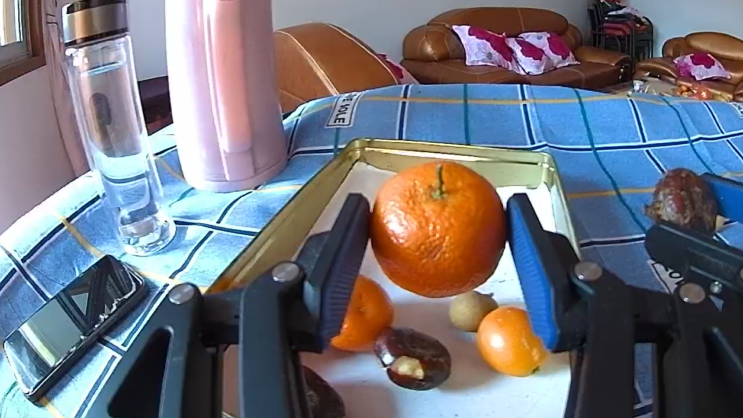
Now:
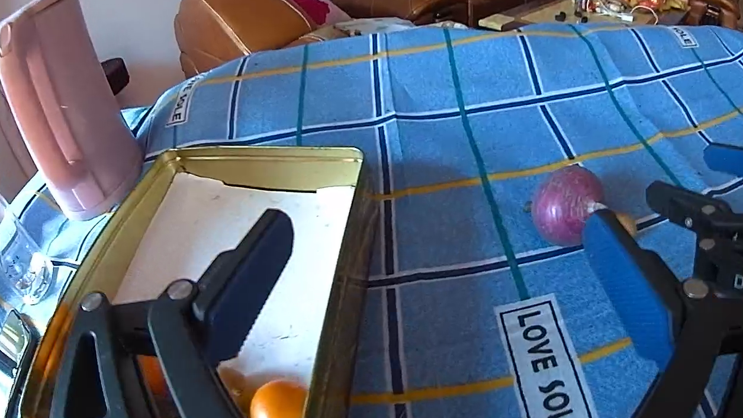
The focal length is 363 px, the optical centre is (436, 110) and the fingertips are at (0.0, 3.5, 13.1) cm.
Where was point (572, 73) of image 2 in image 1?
[666, 129]
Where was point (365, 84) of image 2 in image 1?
[518, 121]
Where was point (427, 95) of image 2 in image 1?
[567, 134]
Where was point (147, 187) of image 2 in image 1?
[337, 166]
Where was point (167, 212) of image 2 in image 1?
[348, 191]
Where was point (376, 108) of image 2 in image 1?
[529, 138]
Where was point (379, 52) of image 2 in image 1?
[527, 99]
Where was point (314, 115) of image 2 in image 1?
[478, 137]
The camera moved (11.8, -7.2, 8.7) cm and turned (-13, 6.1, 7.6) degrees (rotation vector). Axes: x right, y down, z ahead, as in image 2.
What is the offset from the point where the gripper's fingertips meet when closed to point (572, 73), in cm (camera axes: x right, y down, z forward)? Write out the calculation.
Match in image 1: (666, 129)
Lens distortion: noticeable, but triangulation still works here
Corrected for the turn = (666, 129) rotated by (13, -6.1, -7.6) degrees = (615, 20)
Disparity in y = 20 - 73 = -53 px
Pixels from centre = 20 - 110 = -90 px
Depth = (focal length · move down - pixels from centre · move ahead) / disparity = (363 · (-7.2) - (-90) · 8.7) / (-53) = (-2613.6 - (-783)) / (-53) = -1830.6 / (-53) = 34.5 cm
Right of the camera ≈ 13.7 cm
Down from the camera ≈ -3.8 cm
From the fingertips = (right, down, depth) - fingertips = (13.7, -3.8, 34.5) - (0.0, 3.5, 13.1) = (13.7, -7.3, 21.4) cm
Between the fingers? no
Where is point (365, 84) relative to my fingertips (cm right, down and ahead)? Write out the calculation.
Match in image 1: (518, 121)
Lens distortion: small
Corrected for the turn = (518, 121) rotated by (13, -6.1, -7.6) degrees = (475, 30)
Disparity in x = 475 - 365 = 110 px
Pixels from centre = 475 - 436 = 39 px
Depth = (focal length · move right - pixels from centre · move ahead) / disparity = (363 · 11.8 - 39 · 8.7) / 110 = (4283.4 - 339.3) / 110 = 3944.1 / 110 = 35.9 cm
Right of the camera = (x - centre x) · depth / focal length = (365 - 436) · 35.9 / 363 = -7.0 cm
Down from the camera = (y - centre y) · depth / focal length = (84 - 110) · 35.9 / 363 = -2.6 cm
From the fingertips = (right, down, depth) - fingertips = (-7.0, -2.6, 35.9) - (0.0, 3.5, 13.1) = (-7.0, -6.1, 22.8) cm
Between the fingers? no
